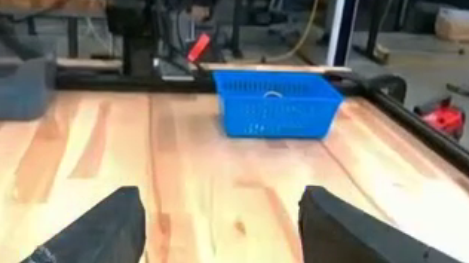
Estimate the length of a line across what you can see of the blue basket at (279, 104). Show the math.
Real span ≈ 14.3 cm
Edge pixels: (220, 104), (339, 104)
Span in the image = 339 - 220 = 119 px
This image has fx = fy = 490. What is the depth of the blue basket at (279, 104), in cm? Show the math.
Depth = focal length · real span / span in the image = 490 · 14.3 / 119 = 58.9 cm
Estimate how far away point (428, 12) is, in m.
5.019
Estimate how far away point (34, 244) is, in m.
0.381
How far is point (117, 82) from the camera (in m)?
0.746
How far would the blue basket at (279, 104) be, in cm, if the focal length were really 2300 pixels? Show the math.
Depth = focal length · real span / span in the image = 2300 · 14.3 / 119 = 276.4 cm
